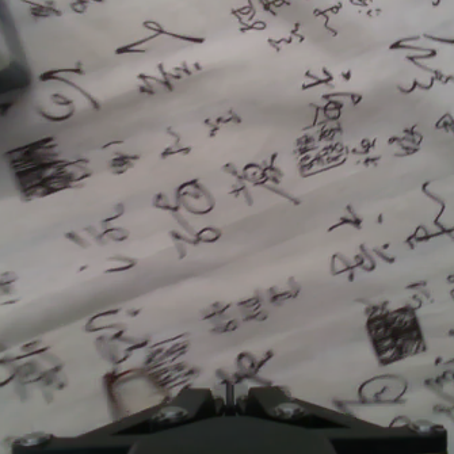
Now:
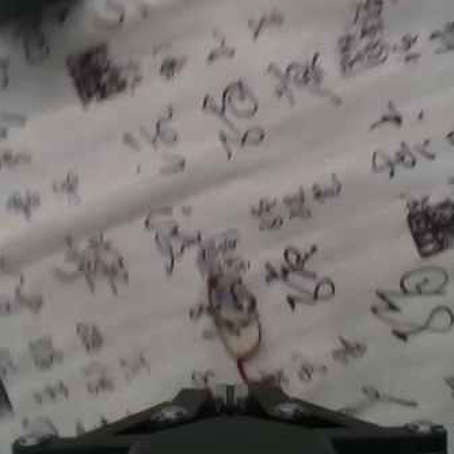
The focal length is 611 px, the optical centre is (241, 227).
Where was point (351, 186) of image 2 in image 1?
[310, 289]
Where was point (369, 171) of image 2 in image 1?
[327, 274]
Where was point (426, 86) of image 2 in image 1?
[385, 189]
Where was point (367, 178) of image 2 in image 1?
[326, 281]
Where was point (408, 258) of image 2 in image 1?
[367, 365]
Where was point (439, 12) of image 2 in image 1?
[398, 117]
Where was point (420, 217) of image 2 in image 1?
[379, 323]
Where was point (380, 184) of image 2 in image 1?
[338, 288]
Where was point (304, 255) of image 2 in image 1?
[259, 361]
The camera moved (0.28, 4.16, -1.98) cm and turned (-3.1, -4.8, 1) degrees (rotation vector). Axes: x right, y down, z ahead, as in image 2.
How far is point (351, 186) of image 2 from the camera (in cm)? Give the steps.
Match in image 1: (310, 289)
Lens distortion: small
Without the rotation = (310, 289) rotated by (3.1, 4.8, -1) degrees = (363, 255)
Shift in y = 255 - 186 = 69 px
Pixels from centre = 255 - 227 = 28 px
Depth = (focal length · move down - pixels from centre · move ahead) / shift = (611 · 4.16 - 28 · (-1.98)) / 69 = (2541.76 - (-55.44)) / 69 = 2597.2 / 69 = 37.6 cm
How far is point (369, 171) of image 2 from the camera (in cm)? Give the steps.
Match in image 1: (327, 274)
Lens distortion: small
Without the rotation = (327, 274) rotated by (3.1, 4.8, -1) degrees = (380, 239)
Shift in y = 239 - 171 = 68 px
Pixels from centre = 239 - 227 = 12 px
Depth = (focal length · move down - pixels from centre · move ahead) / shift = (611 · 4.16 - 12 · (-1.98)) / 68 = (2541.76 - (-23.76)) / 68 = 2565.52 / 68 = 37.7 cm
